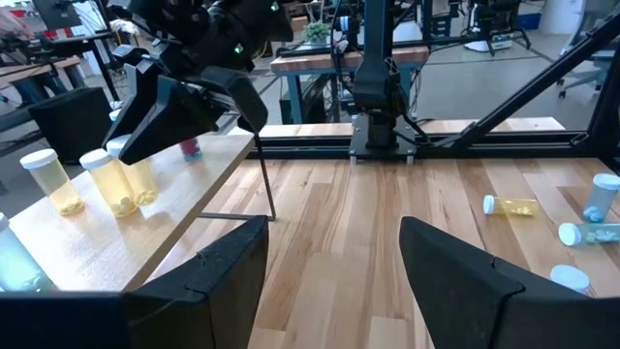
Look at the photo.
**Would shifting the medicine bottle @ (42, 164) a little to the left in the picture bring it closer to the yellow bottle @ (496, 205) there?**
no

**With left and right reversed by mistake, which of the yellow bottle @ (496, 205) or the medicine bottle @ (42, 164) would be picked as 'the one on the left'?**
the yellow bottle

